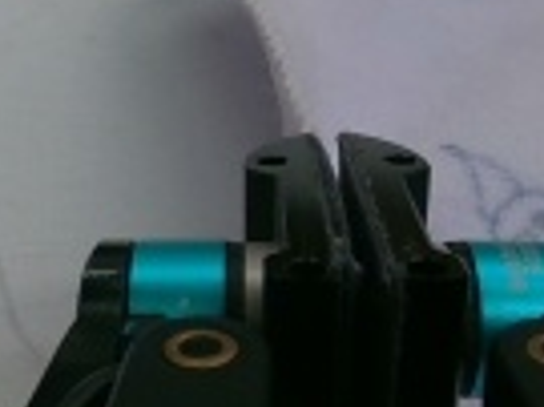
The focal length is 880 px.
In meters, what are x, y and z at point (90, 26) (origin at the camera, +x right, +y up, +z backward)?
(-0.037, 0.036, -0.176)

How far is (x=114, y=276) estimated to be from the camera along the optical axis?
0.278 ft

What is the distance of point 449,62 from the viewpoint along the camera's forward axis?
0.186 metres

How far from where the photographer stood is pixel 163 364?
0.070m

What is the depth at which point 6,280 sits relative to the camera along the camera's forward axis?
13.9 cm

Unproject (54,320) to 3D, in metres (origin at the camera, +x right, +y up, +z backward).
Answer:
(-0.034, -0.018, -0.137)

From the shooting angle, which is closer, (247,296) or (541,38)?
(247,296)

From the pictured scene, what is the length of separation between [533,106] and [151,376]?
0.444ft

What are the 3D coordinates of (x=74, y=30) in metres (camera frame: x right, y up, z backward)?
(-0.040, 0.035, -0.175)

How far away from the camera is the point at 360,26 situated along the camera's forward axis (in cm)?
18.7

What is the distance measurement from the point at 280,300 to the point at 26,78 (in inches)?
3.97

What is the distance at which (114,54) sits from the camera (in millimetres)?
173

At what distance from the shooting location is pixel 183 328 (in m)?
0.075

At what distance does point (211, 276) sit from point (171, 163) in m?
0.077

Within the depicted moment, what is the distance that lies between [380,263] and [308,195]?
14mm

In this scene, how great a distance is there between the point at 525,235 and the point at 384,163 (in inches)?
2.73

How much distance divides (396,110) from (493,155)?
0.021 m

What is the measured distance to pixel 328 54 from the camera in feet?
0.589

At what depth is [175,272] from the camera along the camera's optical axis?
0.279 ft
